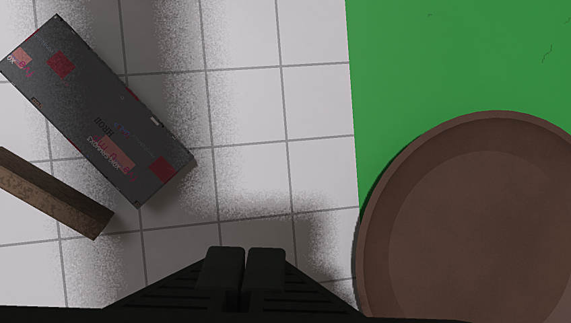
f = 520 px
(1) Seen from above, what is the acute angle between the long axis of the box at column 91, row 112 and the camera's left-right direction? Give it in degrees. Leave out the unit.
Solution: 47
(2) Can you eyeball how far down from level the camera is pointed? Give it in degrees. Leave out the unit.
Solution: 79
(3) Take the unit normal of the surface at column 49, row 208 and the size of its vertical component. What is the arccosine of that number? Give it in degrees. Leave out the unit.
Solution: 0
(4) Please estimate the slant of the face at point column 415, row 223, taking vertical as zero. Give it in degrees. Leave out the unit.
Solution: 90
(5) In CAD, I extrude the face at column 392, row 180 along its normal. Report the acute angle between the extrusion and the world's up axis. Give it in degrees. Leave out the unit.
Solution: 36
